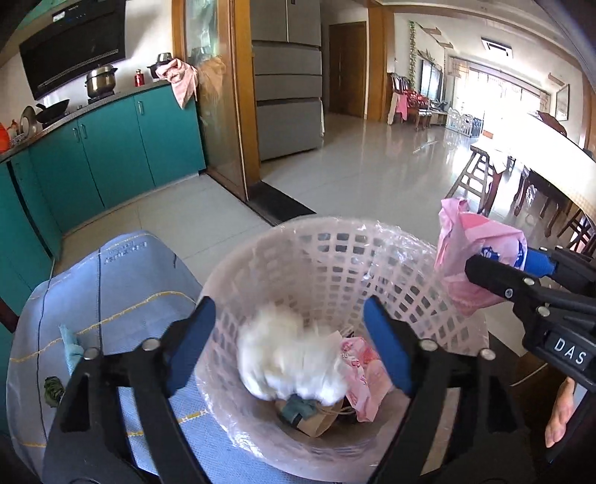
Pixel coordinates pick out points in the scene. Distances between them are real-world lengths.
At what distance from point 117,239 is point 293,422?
41.2 cm

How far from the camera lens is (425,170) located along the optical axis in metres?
1.80

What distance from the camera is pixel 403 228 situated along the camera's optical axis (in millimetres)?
1113

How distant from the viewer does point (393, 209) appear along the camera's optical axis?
4.133ft

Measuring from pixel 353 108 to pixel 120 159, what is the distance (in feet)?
13.42

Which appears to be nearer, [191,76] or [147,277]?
[147,277]

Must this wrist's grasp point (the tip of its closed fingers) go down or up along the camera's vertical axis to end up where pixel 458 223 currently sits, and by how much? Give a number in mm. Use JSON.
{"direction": "up", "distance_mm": 45}

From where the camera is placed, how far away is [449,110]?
3723mm

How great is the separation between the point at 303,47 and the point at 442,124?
490.8cm

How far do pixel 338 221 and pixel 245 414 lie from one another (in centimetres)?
23.2

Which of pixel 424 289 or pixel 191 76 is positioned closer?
pixel 424 289

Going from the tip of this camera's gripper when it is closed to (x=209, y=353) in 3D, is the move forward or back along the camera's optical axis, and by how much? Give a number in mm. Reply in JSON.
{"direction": "forward", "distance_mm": 22}

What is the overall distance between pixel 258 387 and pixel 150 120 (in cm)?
161.5

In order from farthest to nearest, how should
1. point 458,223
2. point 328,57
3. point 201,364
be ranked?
point 328,57 → point 201,364 → point 458,223

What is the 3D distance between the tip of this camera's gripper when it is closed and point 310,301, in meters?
0.23

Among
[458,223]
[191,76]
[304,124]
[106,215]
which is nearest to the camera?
[458,223]

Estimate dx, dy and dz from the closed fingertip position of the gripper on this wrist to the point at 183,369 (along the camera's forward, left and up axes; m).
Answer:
(-0.060, 0.040, -0.015)

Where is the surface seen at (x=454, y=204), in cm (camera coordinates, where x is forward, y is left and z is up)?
(13.0, -11.7, 2.5)

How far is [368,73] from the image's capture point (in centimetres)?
315.2

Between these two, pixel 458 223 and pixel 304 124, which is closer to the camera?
pixel 458 223

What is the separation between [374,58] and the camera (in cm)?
287.3

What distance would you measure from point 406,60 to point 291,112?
3.67m

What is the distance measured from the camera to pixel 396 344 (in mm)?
74

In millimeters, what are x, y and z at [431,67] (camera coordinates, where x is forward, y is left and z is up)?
(3361, -3305, 3973)

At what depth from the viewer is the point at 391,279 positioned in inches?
11.29

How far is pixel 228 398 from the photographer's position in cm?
12.3

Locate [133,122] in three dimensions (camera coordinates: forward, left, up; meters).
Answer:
(1.081, 1.009, 0.760)
